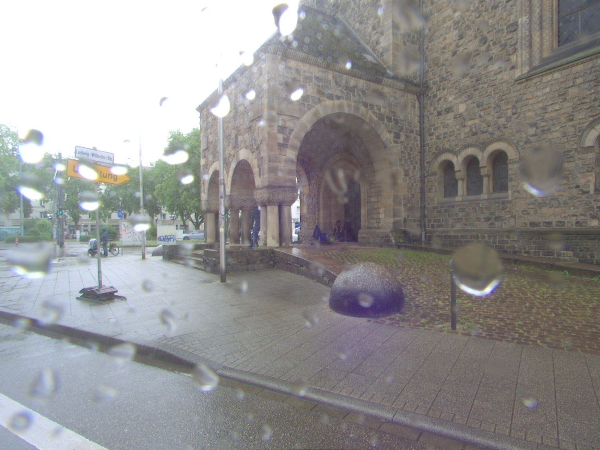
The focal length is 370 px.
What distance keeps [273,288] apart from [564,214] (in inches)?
353

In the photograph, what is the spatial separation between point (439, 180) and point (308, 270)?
808 cm

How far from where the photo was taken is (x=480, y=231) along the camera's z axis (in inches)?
504

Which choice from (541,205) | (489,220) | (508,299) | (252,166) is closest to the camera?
(508,299)

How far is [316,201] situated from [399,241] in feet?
19.1

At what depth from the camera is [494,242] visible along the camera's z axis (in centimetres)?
1235

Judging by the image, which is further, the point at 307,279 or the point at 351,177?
the point at 351,177

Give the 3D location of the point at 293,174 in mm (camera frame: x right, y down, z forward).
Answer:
(-185, -1551, 11948)

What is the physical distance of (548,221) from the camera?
1106 centimetres

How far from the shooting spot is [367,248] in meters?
14.9

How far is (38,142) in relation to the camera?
705 cm

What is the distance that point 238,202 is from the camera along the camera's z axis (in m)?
14.3

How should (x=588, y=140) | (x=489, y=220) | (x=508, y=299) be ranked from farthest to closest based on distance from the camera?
(x=489, y=220) → (x=588, y=140) → (x=508, y=299)

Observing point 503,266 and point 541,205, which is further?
point 541,205

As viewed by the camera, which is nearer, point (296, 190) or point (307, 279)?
point (307, 279)

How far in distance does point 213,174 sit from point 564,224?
12934 mm

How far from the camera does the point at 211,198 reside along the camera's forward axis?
656 inches

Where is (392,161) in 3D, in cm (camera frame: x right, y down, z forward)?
(361, -236, 1424)

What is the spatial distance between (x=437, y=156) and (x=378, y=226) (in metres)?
3.53

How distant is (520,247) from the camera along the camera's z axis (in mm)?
11628

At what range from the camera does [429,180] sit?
48.7 ft

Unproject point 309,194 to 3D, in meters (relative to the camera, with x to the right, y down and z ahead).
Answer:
(0.53, -1.54, 19.43)

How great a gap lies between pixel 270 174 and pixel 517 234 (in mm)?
8207
